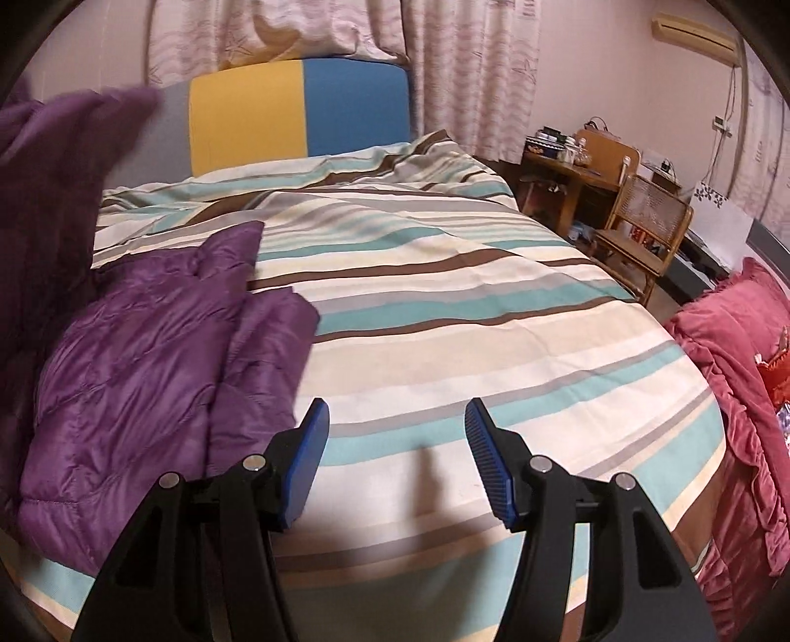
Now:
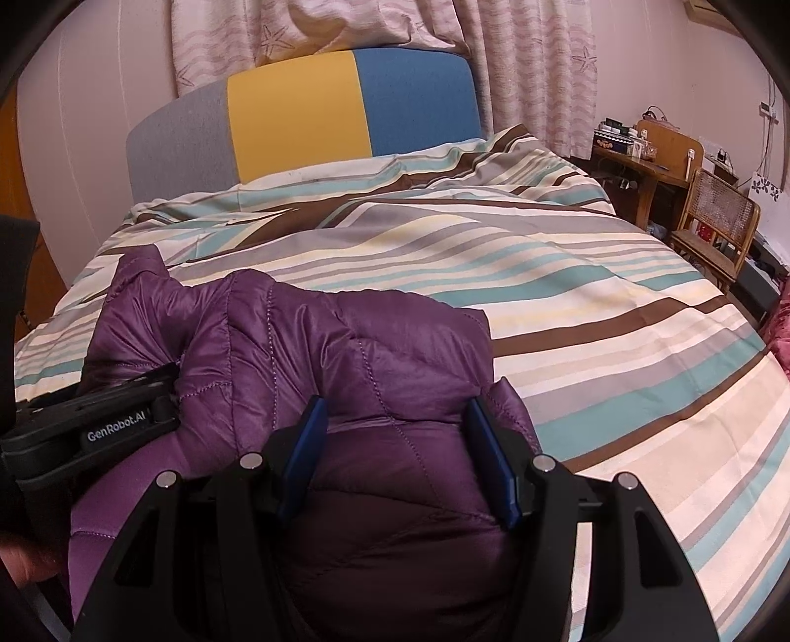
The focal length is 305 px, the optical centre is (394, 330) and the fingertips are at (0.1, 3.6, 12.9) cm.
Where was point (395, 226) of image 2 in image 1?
[290, 206]
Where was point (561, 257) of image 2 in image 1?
[403, 222]
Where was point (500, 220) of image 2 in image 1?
[377, 203]
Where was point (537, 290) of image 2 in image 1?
[378, 244]
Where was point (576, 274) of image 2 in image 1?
[412, 233]
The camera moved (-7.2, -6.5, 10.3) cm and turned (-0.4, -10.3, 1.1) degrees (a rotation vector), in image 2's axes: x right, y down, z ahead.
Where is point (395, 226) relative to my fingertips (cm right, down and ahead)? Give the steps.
In image 1: (290, 206)
Lens distortion: too large to triangulate
Depth ~ 27.3 cm
Right of the camera ~ 0.0 cm
Down from the camera ~ -9.7 cm
Offset = (right, down, depth) - fingertips = (0.0, -9.7, 27.3) - (0.1, 3.6, 12.9) = (-0.1, -13.3, 14.4) cm
Between the fingers? no
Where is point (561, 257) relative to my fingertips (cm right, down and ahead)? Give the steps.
In image 1: (403, 222)
Lens distortion: too large to triangulate
Depth ~ 22.2 cm
Right of the camera ~ 13.9 cm
Down from the camera ~ -6.2 cm
Offset = (right, down, depth) - fingertips = (13.9, -6.2, 22.2) - (0.1, 3.6, 12.9) = (13.8, -9.8, 9.3) cm
Between the fingers? no
